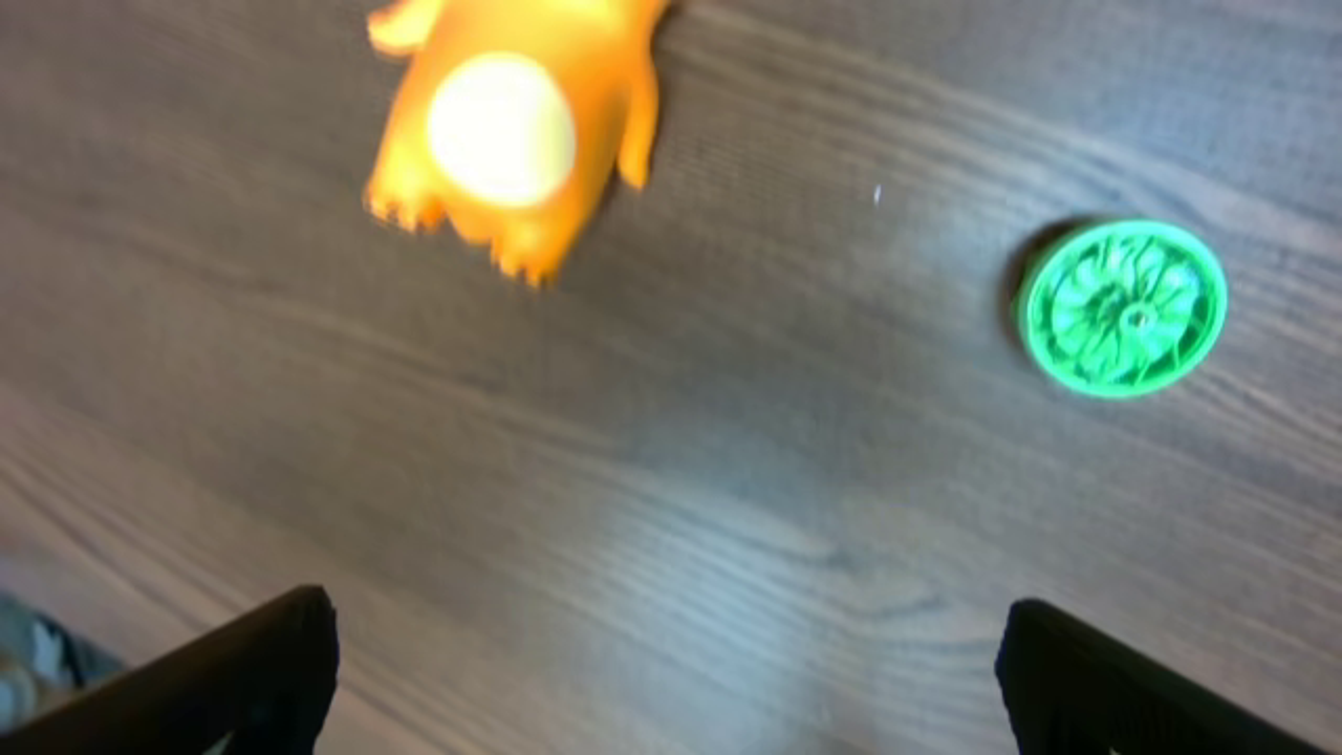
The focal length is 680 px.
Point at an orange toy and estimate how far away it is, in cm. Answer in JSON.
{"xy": [525, 112], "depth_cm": 17.9}
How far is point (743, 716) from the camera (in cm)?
28.8
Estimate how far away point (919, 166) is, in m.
0.22
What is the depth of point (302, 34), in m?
0.27
